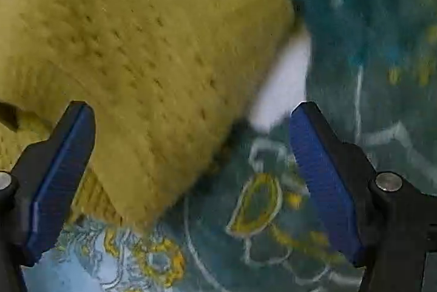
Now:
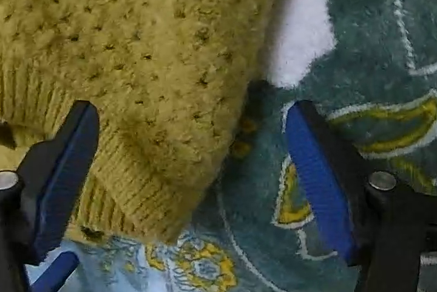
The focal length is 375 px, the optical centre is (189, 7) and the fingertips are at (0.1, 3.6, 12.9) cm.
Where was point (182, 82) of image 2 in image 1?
[187, 111]
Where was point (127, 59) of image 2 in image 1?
[141, 81]
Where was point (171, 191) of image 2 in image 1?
[155, 191]
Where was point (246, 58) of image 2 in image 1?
[238, 103]
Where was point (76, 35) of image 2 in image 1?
[101, 52]
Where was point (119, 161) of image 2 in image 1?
[116, 159]
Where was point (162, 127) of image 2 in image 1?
[160, 140]
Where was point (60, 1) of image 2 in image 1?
[93, 20]
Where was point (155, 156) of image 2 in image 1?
[148, 161]
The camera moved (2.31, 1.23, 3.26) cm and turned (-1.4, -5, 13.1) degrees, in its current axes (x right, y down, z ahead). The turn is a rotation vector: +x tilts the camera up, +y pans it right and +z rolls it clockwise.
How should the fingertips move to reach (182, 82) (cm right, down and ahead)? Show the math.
Match in image 1: (187, 111)
Lens distortion: small
Corrected for the turn = (187, 111) rotated by (1.4, 5, -13.1) degrees = (242, 96)
Parallax in x = 242 - 182 = 60 px
Pixels from centre = 242 - 189 = 53 px
Depth = (focal length · move right - pixels from centre · move ahead) / parallax = (375 · 2.31 - 53 · 3.26) / 60 = (866.25 - 172.78) / 60 = 693.47 / 60 = 11.6 cm
Right of the camera = (x - centre x) · depth / focal length = (182 - 189) · 11.6 / 375 = -0.2 cm
Down from the camera = (y - centre y) · depth / focal length = (82 - 7) · 11.6 / 375 = 2.3 cm
From the fingertips = (right, down, depth) - fingertips = (-0.2, 2.3, 11.6) - (0.1, 3.6, 12.9) = (-0.3, -1.3, -1.3) cm
Between the fingers? maybe
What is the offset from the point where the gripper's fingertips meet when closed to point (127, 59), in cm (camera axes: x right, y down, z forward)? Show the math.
Match in image 1: (141, 81)
Lens distortion: small
Corrected for the turn = (141, 81) rotated by (1.4, 5, -13.1) degrees = (191, 76)
Parallax in x = 191 - 127 = 64 px
Pixels from centre = 191 - 189 = 2 px
Depth = (focal length · move right - pixels from centre · move ahead) / parallax = (375 · 2.31 - 2 · 3.26) / 64 = (866.25 - 6.52) / 64 = 859.73 / 64 = 13.4 cm
Right of the camera = (x - centre x) · depth / focal length = (127 - 189) · 13.4 / 375 = -2.2 cm
Down from the camera = (y - centre y) · depth / focal length = (59 - 7) · 13.4 / 375 = 1.9 cm
From the fingertips = (right, down, depth) - fingertips = (-2.2, 1.9, 13.4) - (0.1, 3.6, 12.9) = (-2.3, -1.7, 0.5) cm
Between the fingers? maybe
